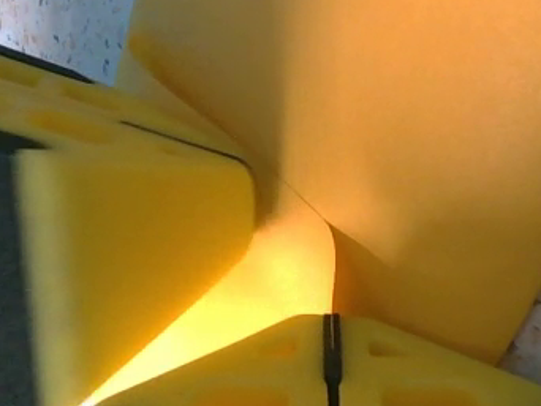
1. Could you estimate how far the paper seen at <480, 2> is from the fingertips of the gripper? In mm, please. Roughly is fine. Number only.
55
